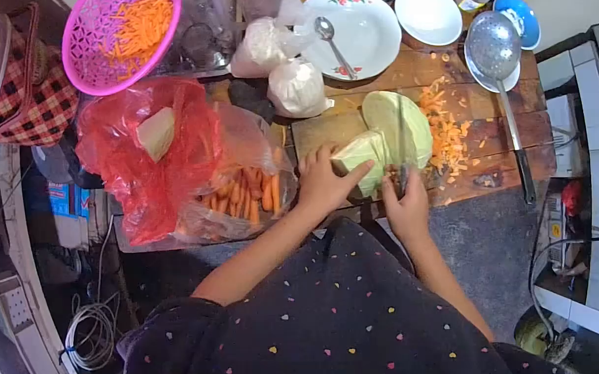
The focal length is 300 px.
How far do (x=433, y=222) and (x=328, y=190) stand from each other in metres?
1.076

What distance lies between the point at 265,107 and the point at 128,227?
351mm

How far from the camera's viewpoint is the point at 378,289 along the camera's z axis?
0.308 m

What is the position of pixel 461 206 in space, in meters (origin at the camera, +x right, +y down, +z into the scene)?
(0.783, 0.113, 1.329)

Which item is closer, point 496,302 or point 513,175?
point 513,175

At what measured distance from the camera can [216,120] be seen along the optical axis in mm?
470

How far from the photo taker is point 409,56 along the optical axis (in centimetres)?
57.9

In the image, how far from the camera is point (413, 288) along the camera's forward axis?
0.299 metres

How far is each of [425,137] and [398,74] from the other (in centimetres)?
18.0

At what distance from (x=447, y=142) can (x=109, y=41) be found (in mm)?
747

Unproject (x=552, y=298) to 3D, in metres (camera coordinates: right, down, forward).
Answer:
(1.411, 0.713, 1.212)

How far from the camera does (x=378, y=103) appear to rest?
1.648ft

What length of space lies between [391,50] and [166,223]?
0.532m

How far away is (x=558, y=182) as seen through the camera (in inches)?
49.23

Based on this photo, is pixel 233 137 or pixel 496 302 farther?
pixel 496 302

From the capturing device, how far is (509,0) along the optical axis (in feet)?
1.713

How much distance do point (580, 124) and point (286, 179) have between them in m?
1.541

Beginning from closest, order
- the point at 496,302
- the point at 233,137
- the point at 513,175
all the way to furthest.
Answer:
the point at 233,137, the point at 513,175, the point at 496,302

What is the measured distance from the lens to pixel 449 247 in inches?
53.26

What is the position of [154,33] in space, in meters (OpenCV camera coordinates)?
(-0.274, -0.265, 0.455)

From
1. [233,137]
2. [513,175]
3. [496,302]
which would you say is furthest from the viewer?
[496,302]

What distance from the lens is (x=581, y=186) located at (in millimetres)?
1109
